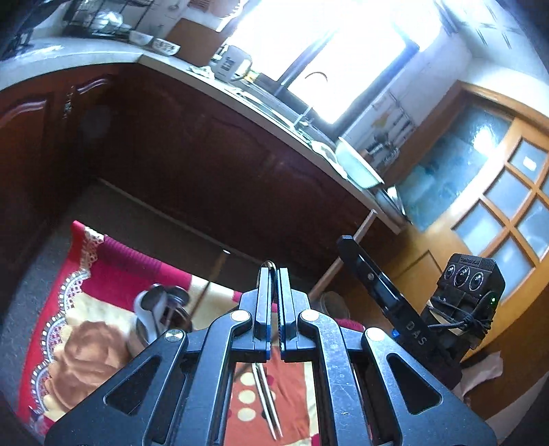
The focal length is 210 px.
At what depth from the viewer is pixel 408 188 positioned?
138.1cm

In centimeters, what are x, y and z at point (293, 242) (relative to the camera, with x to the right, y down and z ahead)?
(12.8, 10.4, 123.6)

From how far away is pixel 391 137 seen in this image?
1.37 metres

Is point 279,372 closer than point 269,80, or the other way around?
point 279,372

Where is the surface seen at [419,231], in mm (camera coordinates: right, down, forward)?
(936, 41, 1104)

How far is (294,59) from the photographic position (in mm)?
1115

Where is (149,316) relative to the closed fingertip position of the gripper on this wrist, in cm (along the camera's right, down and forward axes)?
(-14.6, 7.6, 7.6)

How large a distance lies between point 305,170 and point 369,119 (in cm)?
84.6

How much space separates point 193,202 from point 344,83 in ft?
4.26

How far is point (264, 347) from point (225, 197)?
101.5cm

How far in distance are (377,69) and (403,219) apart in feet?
3.67

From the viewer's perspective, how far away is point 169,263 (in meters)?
0.96

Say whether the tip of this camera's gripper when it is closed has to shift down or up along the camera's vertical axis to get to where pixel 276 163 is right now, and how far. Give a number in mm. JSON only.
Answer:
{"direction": "up", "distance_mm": 313}

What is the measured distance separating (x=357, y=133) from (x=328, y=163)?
27.75 inches

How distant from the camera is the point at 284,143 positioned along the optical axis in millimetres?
873

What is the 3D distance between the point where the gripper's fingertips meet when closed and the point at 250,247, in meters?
1.14

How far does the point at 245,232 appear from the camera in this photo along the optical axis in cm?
118.5

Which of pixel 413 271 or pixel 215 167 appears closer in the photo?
pixel 215 167

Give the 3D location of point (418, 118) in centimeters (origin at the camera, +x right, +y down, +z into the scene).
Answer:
(119.2, -86.7, 125.9)

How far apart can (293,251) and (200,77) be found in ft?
3.50

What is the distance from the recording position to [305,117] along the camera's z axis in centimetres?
117.1

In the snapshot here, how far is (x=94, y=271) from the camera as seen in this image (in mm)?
295

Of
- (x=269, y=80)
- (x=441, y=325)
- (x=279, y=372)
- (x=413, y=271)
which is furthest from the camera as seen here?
(x=269, y=80)

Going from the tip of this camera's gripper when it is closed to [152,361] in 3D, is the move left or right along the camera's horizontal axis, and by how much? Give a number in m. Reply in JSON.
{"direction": "left", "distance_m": 0.039}

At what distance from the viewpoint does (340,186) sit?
1.01m

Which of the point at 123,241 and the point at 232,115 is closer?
the point at 232,115

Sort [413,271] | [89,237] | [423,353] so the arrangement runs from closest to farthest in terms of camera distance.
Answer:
[423,353], [89,237], [413,271]
